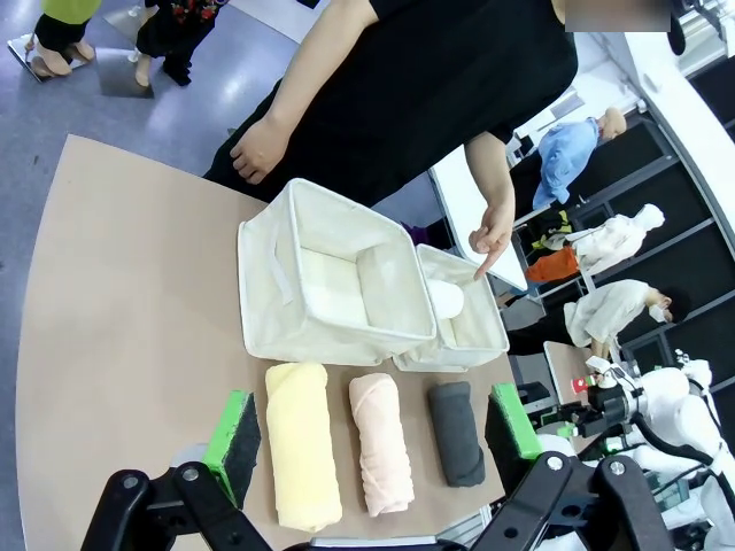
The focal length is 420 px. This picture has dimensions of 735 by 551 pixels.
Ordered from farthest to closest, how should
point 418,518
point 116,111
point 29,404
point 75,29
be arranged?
point 116,111 > point 75,29 > point 418,518 > point 29,404

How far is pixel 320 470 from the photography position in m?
0.458

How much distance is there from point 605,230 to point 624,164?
208.2 centimetres

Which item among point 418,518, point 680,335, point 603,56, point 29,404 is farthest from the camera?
point 603,56

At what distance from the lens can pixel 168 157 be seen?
159.3 centimetres

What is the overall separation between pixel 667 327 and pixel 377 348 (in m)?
4.390

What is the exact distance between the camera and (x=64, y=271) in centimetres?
38.8

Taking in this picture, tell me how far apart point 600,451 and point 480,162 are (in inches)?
78.38

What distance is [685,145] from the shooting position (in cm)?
345.6

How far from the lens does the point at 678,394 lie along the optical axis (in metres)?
0.680

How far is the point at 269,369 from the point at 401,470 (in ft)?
0.786

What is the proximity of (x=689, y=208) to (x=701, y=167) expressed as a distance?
0.491m

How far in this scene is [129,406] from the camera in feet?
1.276

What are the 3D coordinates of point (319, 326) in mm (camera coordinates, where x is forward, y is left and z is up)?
(502, 56, -54)

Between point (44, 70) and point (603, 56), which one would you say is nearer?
point (44, 70)

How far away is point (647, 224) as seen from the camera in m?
2.664

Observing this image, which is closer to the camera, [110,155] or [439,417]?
[110,155]

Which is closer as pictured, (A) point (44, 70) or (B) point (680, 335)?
(A) point (44, 70)

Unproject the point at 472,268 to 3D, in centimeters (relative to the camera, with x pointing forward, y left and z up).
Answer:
(94.5, -24.7, 3.3)

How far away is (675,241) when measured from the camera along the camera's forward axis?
3667mm

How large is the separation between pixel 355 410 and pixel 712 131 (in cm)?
497.5

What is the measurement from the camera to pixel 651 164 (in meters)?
3.913

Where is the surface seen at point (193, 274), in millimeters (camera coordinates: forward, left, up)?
(529, 232, 10)
